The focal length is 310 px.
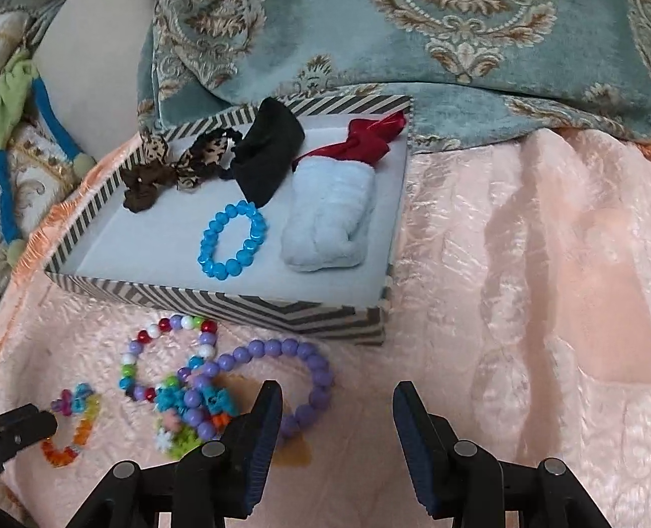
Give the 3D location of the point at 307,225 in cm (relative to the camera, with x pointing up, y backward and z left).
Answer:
(2.0, -16.1, 0.9)

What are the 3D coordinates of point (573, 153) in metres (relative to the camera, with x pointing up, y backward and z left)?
(0.109, -0.196, -0.215)

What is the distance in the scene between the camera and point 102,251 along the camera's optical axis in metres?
0.27

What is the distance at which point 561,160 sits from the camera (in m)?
0.18

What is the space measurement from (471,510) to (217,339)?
0.513 feet

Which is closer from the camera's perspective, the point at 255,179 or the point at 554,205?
the point at 554,205

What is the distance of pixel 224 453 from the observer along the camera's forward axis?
6.7 cm

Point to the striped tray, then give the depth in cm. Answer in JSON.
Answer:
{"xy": [228, 302], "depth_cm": 14.1}

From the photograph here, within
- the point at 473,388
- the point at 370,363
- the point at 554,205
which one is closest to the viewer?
the point at 473,388

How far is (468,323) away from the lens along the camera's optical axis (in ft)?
0.46

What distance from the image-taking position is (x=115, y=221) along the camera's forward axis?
29.4 cm

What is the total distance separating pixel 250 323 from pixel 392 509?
0.12 metres

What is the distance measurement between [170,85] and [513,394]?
1.638ft

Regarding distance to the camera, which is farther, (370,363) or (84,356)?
(84,356)

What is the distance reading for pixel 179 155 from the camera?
0.34m

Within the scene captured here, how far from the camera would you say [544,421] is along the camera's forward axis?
0.295ft

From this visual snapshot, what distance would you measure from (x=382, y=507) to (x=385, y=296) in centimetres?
8.8

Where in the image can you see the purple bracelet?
(299, 382)

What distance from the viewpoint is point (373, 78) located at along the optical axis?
0.30m
